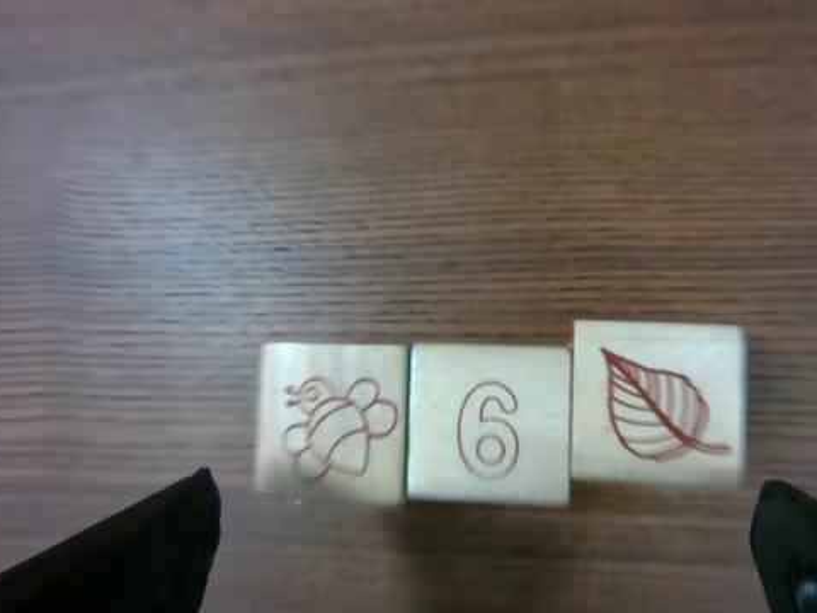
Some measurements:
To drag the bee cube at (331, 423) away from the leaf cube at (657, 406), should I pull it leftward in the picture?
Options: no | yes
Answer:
yes
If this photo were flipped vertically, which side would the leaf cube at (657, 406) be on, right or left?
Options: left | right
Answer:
right
